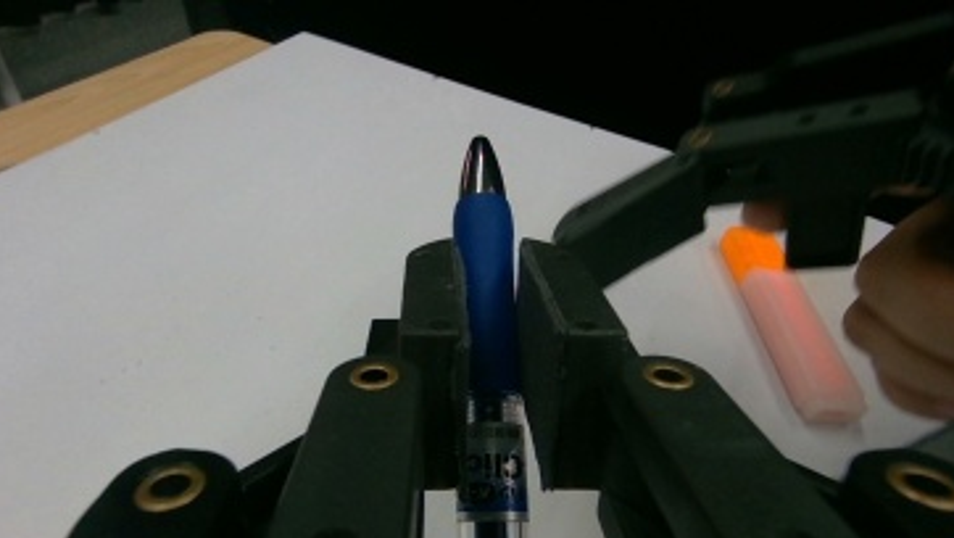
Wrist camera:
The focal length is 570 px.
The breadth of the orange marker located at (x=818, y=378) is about 2.7 cm.
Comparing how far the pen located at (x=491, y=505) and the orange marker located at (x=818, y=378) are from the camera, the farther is the orange marker.
